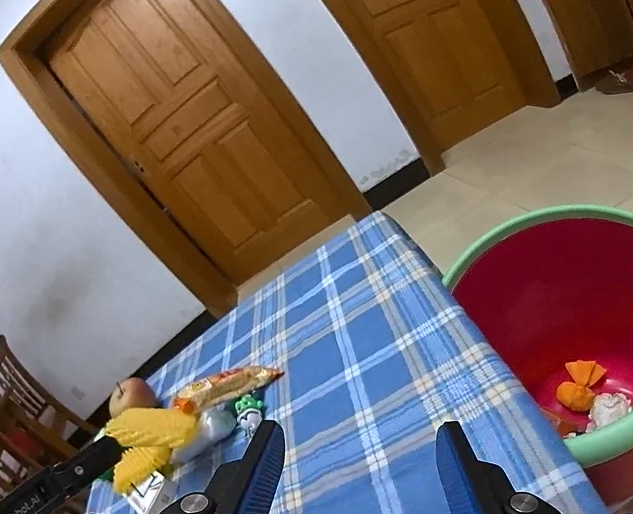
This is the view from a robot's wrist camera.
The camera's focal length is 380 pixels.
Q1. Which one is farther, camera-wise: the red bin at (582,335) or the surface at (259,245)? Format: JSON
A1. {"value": "surface at (259,245)"}

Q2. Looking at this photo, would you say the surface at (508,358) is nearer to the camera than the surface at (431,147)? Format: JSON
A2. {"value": true}

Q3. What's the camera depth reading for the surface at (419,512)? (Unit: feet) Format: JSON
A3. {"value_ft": 0.5}

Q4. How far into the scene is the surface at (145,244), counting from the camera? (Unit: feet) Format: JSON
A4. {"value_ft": 5.8}

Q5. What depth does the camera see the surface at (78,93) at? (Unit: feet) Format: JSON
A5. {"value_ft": 5.4}

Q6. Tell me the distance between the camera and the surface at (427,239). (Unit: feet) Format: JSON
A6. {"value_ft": 4.7}

